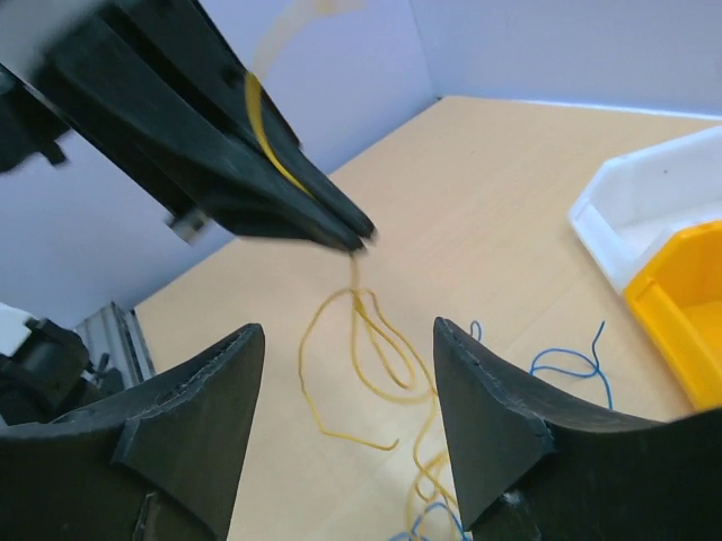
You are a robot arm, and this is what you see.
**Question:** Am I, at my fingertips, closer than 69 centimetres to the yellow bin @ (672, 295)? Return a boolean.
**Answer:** True

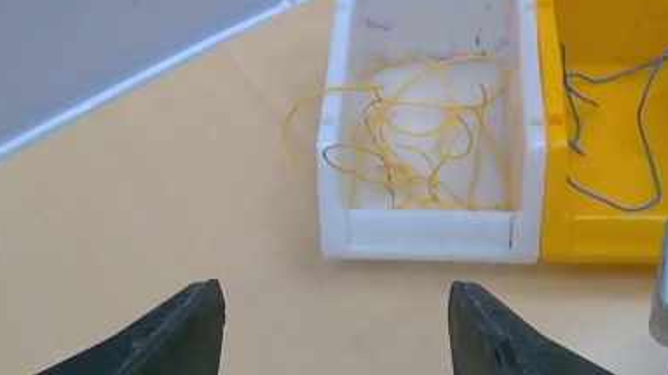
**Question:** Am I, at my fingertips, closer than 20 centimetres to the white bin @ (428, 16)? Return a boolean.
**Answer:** False

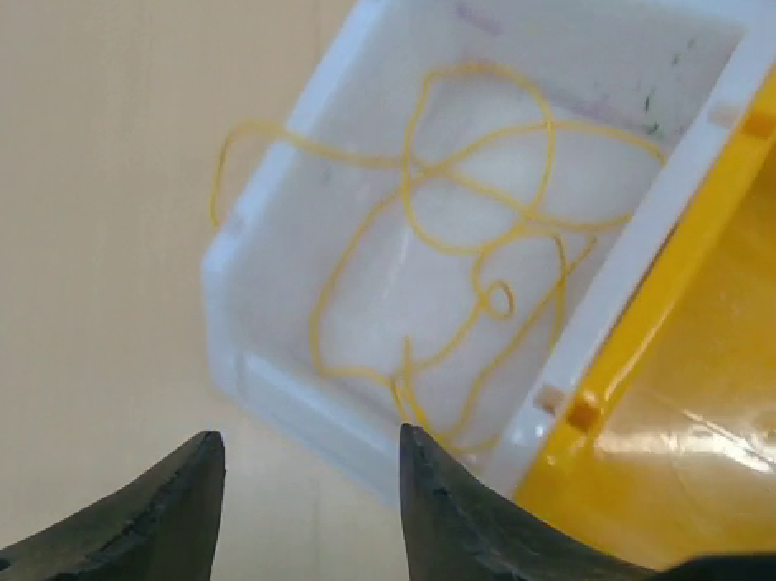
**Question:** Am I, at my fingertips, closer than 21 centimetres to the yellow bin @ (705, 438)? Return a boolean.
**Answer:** True

